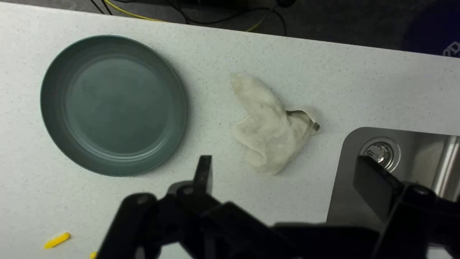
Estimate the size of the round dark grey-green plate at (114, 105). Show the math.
True span ~ 25.2 cm
Edges: (41, 105), (185, 105)
Apparent span = 185 - 41 = 144 px
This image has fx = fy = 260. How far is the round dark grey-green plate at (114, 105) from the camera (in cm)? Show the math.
Distance = focal length * true span / apparent span = 260 * 25.2 / 144 = 45.5 cm
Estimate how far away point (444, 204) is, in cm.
11.3
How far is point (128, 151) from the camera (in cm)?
51.6
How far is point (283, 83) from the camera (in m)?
0.503
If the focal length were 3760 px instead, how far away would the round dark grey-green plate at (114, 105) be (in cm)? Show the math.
Distance = focal length * true span / apparent span = 3760 * 25.2 / 144 = 658.0 cm
